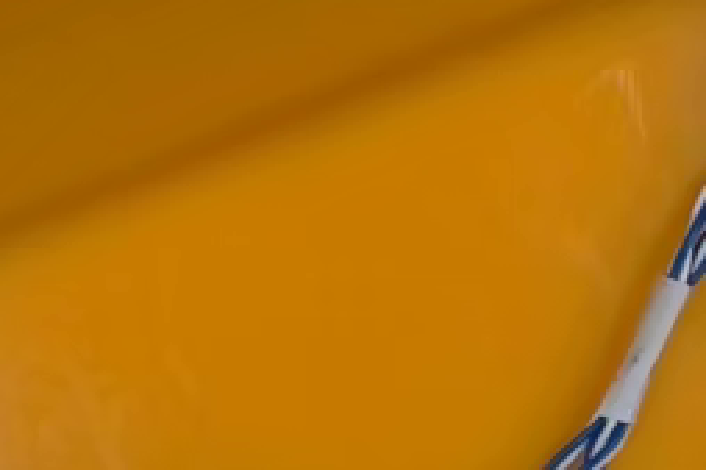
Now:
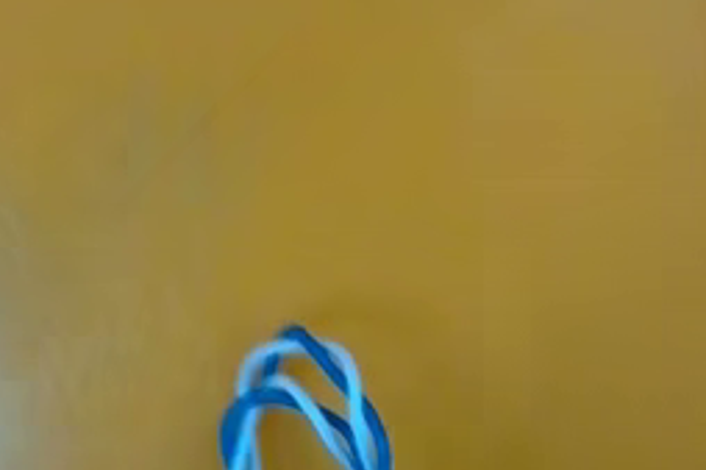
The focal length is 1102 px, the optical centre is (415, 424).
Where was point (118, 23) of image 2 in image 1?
out of view
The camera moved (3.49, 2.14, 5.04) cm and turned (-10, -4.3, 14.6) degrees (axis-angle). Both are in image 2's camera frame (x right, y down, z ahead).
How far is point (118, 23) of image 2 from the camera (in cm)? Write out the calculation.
Match in image 1: out of view, so can't triangulate
Estimated depth ≈ 9.4 cm
